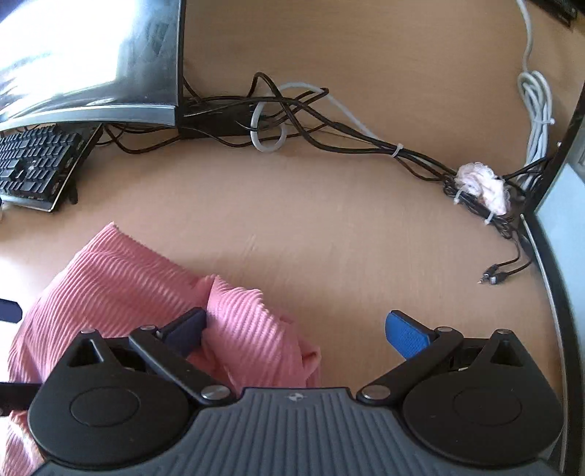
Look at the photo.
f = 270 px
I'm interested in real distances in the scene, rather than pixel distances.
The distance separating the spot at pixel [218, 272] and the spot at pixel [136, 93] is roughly 6.2 inches.
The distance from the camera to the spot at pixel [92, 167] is 10.4 inches.
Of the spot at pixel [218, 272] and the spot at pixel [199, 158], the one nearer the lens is the spot at pixel [218, 272].
